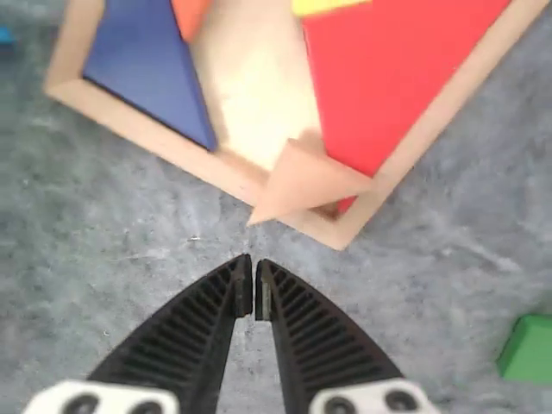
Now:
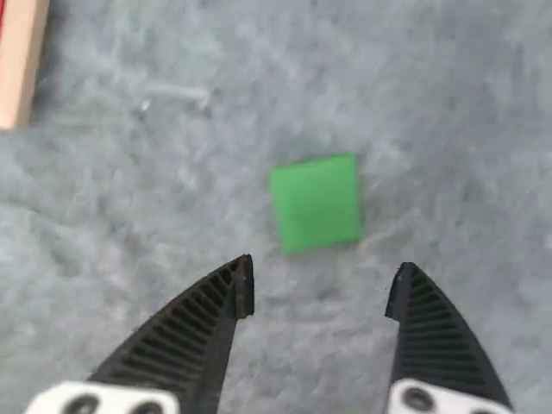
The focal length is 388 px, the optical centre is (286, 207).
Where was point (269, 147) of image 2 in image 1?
[532, 300]
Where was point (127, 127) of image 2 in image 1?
[421, 260]
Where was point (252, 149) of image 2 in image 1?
[516, 298]
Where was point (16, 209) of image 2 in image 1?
hidden
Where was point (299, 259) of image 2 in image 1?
[505, 379]
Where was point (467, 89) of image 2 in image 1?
out of view
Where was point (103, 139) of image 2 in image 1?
[399, 265]
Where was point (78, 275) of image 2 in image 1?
hidden
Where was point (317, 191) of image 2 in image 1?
out of view
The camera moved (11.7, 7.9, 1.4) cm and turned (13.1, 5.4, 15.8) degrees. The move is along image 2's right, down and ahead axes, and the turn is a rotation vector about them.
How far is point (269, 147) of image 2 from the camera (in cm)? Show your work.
Same point in image 1: (532, 300)
Lens distortion: small
With the camera's turn undone = (532, 300) rotated by (-13.1, -5.4, -15.8) degrees = (525, 322)
Disparity in x = 525 − 269 = 256 px
Pixels from centre = 525 − 286 = 239 px
Depth = (focal length × move right − pixels from centre × move ahead) / disparity = (388 × 11.7 − 239 × 1.4) / 256 = (4539.6 − 334.6) / 256 = 4205 / 256 = 16.4 cm
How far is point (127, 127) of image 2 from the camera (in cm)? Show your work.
Same point in image 1: (421, 260)
Lens distortion: small
With the camera's turn undone = (421, 260) rotated by (-13.1, -5.4, -15.8) degrees = (409, 315)
Disparity in x = 409 − 127 = 282 px
Pixels from centre = 409 − 286 = 123 px
Depth = (focal length × move right − pixels from centre × move ahead) / disparity = (388 × 11.7 − 123 × 1.4) / 282 = (4539.6 − 172.2) / 282 = 4367.4 / 282 = 15.5 cm
